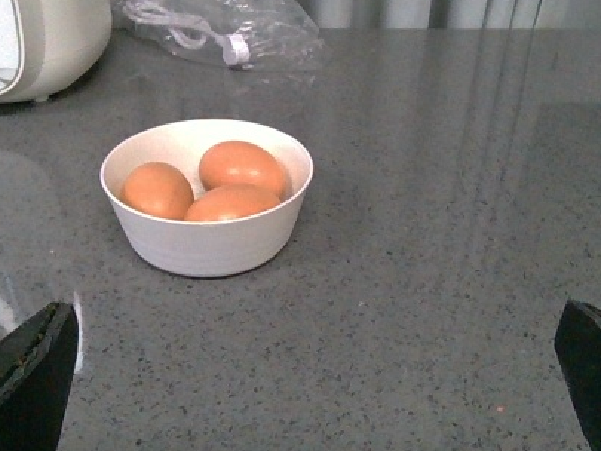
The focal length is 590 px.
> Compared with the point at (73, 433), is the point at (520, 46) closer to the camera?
No
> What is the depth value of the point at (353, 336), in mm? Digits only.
291
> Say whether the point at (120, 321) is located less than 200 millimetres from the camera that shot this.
No
